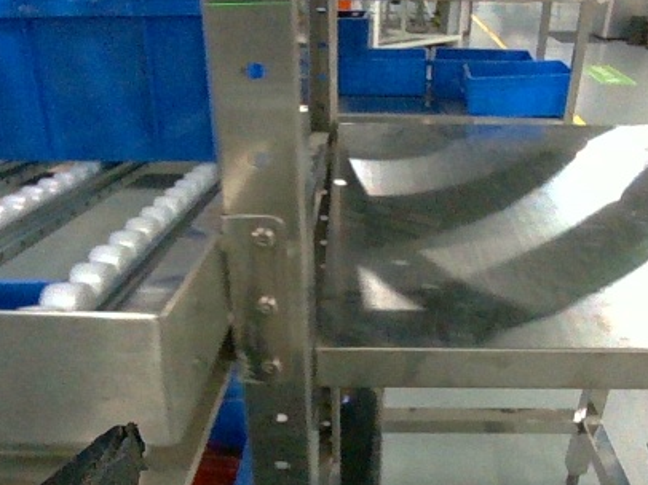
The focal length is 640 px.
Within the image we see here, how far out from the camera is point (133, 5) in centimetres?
71.1

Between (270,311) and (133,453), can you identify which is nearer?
(133,453)

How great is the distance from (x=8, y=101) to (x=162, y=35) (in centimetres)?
20.2

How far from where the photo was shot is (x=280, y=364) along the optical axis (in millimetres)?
441

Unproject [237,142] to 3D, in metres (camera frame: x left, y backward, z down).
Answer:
(0.049, -0.369, -0.056)

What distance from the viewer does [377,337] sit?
49.7cm

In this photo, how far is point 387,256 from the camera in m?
0.63

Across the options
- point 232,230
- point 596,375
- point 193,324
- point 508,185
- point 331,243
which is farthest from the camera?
point 508,185

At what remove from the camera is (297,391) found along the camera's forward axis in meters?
0.45

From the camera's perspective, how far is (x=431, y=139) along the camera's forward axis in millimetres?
967

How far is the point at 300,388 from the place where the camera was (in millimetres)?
451

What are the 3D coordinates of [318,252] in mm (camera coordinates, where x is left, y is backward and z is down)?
(5, -623, 11)

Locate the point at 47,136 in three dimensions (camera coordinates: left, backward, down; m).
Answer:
(0.325, -0.773, -0.124)

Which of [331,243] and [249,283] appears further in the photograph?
[331,243]

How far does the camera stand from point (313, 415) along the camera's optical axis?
18.29 inches

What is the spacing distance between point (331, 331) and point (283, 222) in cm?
14.3

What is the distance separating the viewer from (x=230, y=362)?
431 millimetres

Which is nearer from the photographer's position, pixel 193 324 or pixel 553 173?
pixel 193 324

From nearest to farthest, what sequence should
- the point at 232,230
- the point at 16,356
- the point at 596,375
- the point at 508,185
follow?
the point at 16,356, the point at 232,230, the point at 596,375, the point at 508,185

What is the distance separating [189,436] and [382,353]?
180 millimetres

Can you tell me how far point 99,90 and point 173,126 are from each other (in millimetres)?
90

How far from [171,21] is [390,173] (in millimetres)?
315

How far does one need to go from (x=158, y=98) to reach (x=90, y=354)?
1.689 ft
